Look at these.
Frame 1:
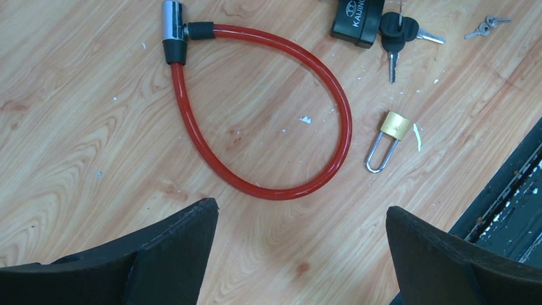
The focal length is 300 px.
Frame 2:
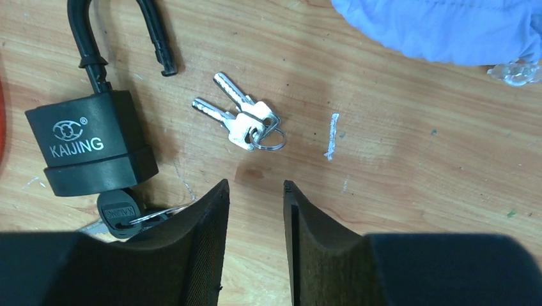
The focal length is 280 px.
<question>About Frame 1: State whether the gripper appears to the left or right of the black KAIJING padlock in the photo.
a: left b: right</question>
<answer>a</answer>
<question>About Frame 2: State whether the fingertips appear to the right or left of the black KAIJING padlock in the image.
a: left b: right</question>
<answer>b</answer>
